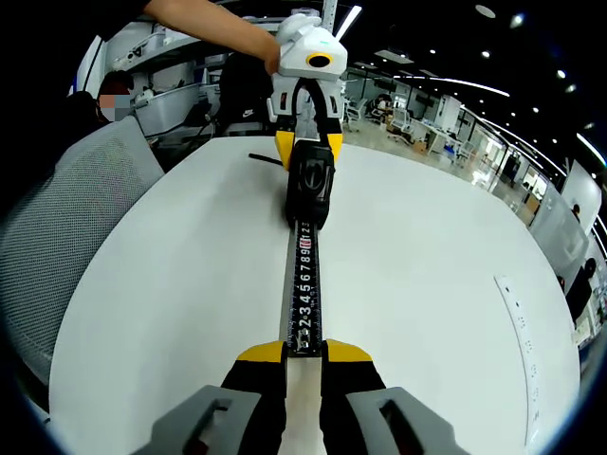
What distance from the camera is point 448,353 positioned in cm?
12.3

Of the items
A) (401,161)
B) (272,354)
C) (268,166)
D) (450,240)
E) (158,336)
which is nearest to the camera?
(272,354)

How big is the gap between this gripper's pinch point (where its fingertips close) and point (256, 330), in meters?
0.040

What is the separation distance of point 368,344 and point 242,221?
17.6cm

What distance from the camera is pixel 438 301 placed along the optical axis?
0.537ft

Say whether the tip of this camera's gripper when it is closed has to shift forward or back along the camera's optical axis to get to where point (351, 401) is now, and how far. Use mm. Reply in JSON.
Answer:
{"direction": "back", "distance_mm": 76}

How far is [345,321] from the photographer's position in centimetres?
14.6

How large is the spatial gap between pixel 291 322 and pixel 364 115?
573.6cm

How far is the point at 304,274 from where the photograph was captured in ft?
0.520

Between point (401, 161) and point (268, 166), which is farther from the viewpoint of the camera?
point (401, 161)

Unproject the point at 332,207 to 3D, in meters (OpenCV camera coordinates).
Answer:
(0.036, -0.047, 0.263)

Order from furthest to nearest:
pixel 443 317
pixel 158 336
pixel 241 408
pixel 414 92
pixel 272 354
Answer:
pixel 414 92 > pixel 443 317 > pixel 158 336 > pixel 272 354 > pixel 241 408

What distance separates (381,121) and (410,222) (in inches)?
206.70

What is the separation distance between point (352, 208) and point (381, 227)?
4.9 centimetres

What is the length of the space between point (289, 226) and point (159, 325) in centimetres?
16.4

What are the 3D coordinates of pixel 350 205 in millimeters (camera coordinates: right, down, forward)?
(63, -52, 272)

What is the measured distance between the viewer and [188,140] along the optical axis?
1054 mm

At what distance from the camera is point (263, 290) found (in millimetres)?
158

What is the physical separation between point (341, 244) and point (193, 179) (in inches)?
9.98

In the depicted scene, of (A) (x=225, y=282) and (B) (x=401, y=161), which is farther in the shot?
(B) (x=401, y=161)

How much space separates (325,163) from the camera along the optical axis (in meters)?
0.191

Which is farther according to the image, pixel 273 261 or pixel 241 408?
pixel 273 261

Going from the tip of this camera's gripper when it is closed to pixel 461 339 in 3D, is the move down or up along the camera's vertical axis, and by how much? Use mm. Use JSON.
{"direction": "down", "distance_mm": 31}

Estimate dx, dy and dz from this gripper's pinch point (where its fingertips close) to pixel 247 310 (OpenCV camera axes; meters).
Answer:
(-0.048, -0.010, 0.017)

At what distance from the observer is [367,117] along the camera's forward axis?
4393 mm

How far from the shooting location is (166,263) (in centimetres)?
16.0

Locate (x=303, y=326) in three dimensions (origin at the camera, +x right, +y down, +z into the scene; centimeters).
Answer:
(-0.1, 5.5, 12.4)
